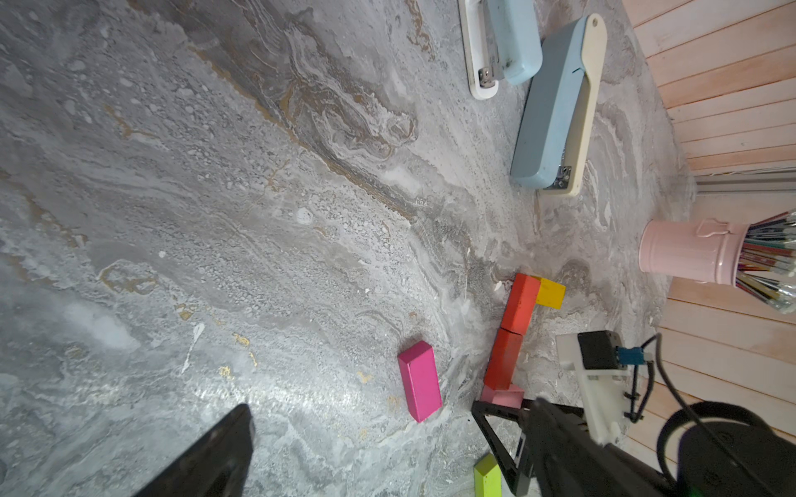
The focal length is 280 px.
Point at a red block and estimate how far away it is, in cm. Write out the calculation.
Position in the image: (523, 294)
Endpoints: (512, 332), (529, 276)
Size in pixels = sqrt((529 - 512)**2 + (332 - 276)**2) = 59 px
True size ~ 5.9 cm
Depth = focal length * true size / size in pixels = 280 * 5.9 / 59 = 28.0 cm
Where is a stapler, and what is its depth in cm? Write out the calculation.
Position in the image: (548, 164)
Endpoints: (528, 96), (594, 108)
Size in pixels = sqrt((594 - 528)**2 + (108 - 96)**2) = 67 px
True size ~ 6.3 cm
Depth = focal length * true size / size in pixels = 280 * 6.3 / 67 = 26.3 cm
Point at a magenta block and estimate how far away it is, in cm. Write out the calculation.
Position in the image: (416, 359)
Endpoints: (413, 345), (427, 417)
Size in pixels = sqrt((427 - 413)**2 + (417 - 345)**2) = 73 px
True size ~ 6.3 cm
Depth = focal length * true size / size in pixels = 280 * 6.3 / 73 = 24.2 cm
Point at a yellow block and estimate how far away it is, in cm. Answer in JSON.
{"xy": [487, 471], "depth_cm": 31.0}
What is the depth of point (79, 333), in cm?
13.2
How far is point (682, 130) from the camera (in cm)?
49.8
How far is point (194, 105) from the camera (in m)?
0.143
